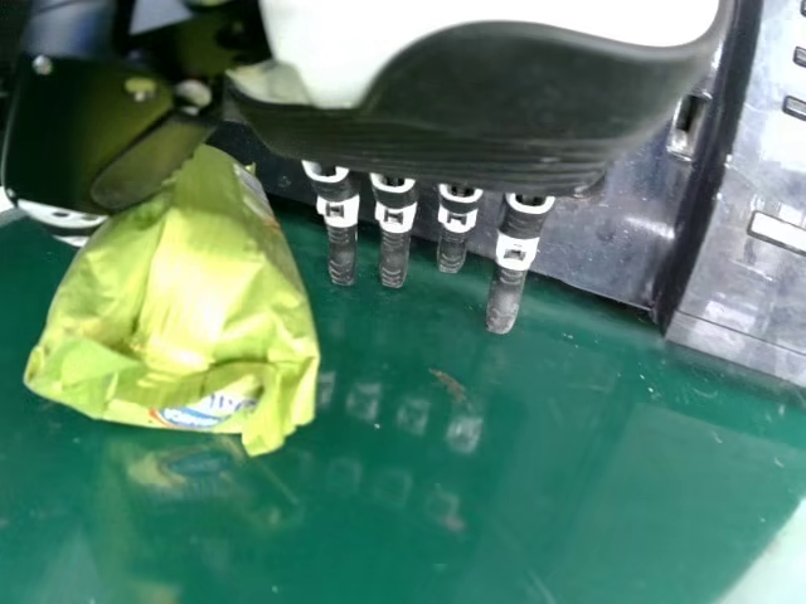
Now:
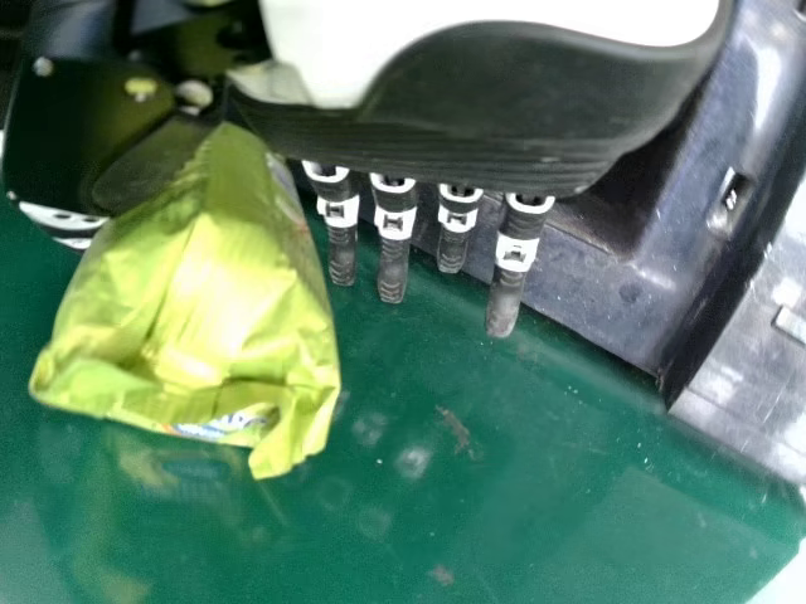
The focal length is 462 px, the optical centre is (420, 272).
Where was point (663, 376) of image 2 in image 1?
[655, 308]
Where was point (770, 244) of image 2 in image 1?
[729, 154]
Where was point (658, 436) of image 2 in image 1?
[660, 366]
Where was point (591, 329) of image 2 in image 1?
[575, 274]
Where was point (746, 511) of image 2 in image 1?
[765, 424]
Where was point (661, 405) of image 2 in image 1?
[660, 337]
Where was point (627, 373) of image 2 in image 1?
[622, 312]
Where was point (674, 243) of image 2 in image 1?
[638, 174]
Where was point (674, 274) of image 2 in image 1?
[645, 205]
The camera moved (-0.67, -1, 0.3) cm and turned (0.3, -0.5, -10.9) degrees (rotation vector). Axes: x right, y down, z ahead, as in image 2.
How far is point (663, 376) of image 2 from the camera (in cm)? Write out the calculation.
In image 1: (655, 308)
Lens distortion: too large to triangulate
Estimated depth ≈ 18.4 cm
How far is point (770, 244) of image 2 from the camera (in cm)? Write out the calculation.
In image 1: (729, 154)
Lens distortion: too large to triangulate
Estimated depth ≈ 13.2 cm
